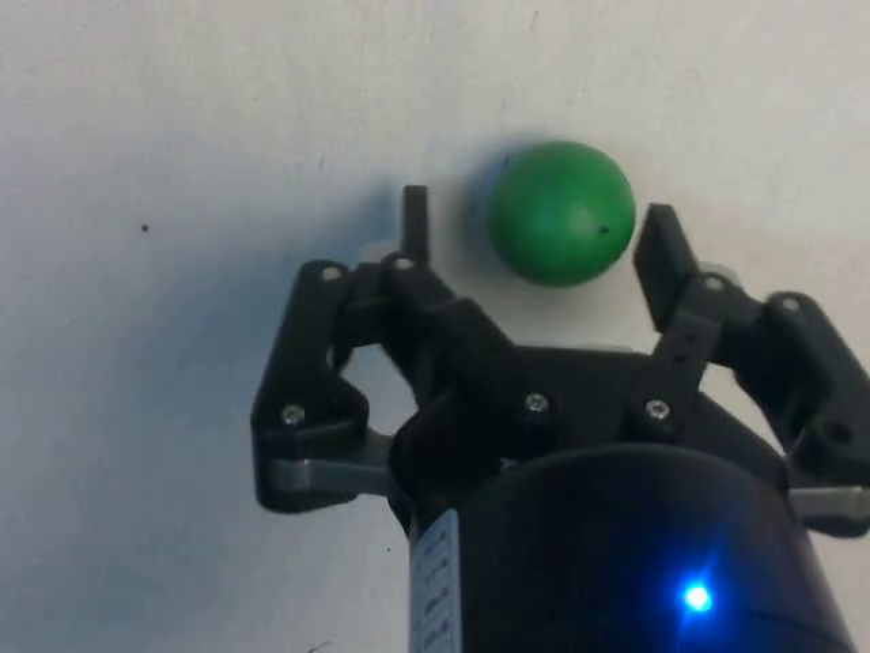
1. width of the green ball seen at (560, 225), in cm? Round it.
roughly 4 cm
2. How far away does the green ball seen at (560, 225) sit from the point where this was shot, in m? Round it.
Its depth is about 0.23 m.
